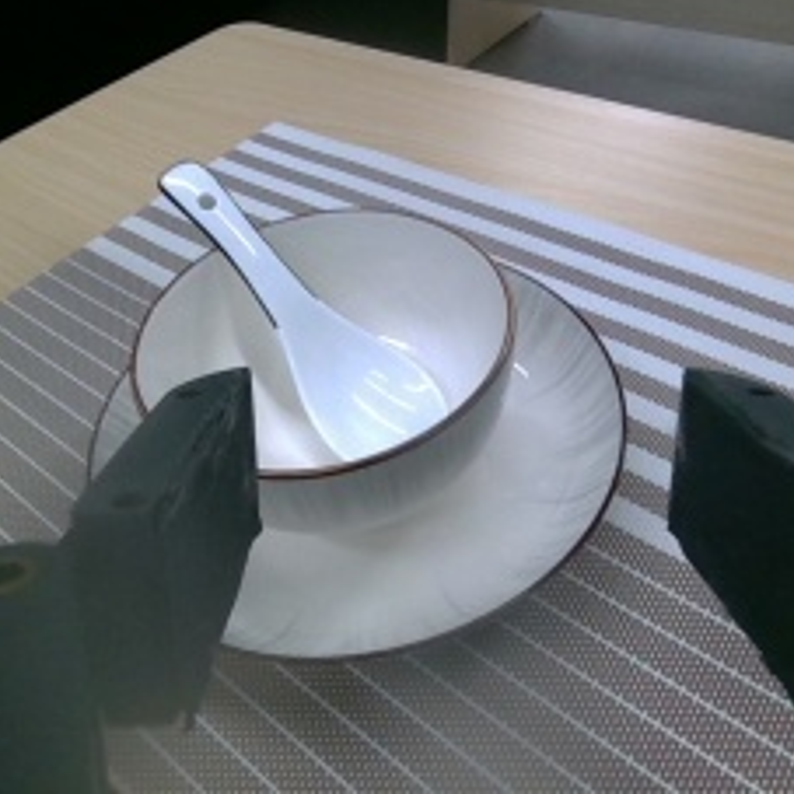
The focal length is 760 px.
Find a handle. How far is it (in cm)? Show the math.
Pixel: (194, 190)
Opposite edges: (176, 169), (299, 316)
Size in the image = √((299 - 176)² + (316 - 169)²) = 192 px
Actual size ≈ 6.8 cm
Distance from the camera = focal length × actual size / size in the image = 760 × 6.8 / 192 = 26.9 cm
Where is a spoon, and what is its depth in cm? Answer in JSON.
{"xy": [369, 393], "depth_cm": 25.2}
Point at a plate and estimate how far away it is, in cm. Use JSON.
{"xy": [355, 592], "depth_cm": 23.6}
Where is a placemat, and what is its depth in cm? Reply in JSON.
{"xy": [606, 694], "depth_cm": 21.6}
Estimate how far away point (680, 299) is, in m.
0.33
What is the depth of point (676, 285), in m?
0.33
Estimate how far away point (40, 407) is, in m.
0.32
